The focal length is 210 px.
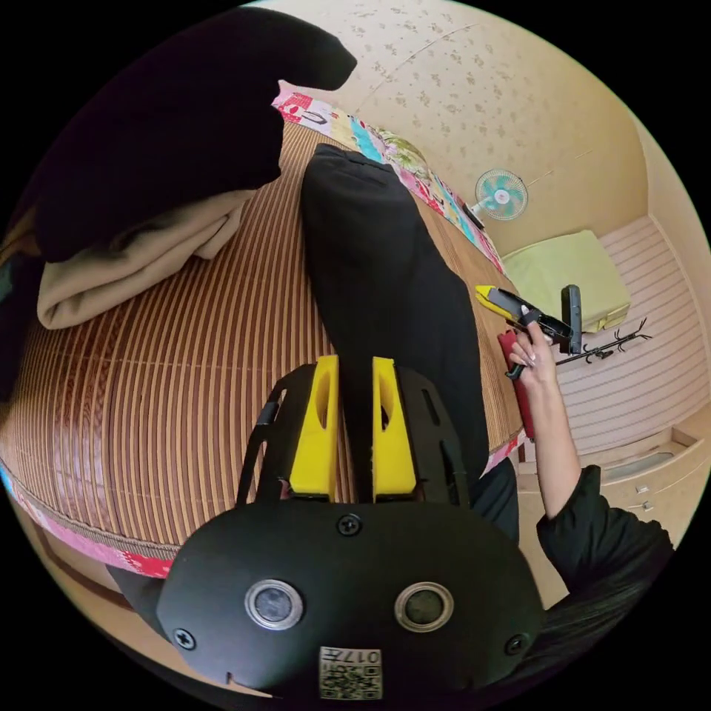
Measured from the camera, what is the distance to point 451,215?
799 mm

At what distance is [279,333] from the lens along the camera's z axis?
19.8cm

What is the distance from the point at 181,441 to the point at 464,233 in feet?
3.82

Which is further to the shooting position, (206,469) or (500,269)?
(500,269)

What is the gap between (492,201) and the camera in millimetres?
955

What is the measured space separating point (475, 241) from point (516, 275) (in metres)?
1.28

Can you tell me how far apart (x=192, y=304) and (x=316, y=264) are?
0.15m

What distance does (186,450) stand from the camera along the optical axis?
123 mm

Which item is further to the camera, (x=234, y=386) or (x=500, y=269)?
(x=500, y=269)

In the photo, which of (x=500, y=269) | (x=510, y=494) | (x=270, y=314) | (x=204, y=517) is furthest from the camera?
(x=500, y=269)

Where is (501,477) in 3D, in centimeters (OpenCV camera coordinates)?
(39.3, 31.2, 44.3)

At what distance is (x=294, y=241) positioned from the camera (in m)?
0.24

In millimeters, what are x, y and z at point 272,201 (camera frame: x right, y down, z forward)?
(-128, -240, 238)

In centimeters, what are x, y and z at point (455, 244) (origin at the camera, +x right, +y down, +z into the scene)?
(35.0, -43.6, 63.9)

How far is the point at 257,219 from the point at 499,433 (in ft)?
2.06

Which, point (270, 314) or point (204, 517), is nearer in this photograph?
point (204, 517)

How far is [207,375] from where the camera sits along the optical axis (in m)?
0.15

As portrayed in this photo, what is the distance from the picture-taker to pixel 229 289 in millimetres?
180

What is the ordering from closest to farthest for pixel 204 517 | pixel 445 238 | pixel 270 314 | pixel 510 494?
pixel 204 517, pixel 270 314, pixel 510 494, pixel 445 238

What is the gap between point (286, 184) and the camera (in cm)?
26.0

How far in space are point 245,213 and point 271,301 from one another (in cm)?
14.4

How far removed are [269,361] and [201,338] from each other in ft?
0.22

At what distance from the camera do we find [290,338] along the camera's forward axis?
0.20m
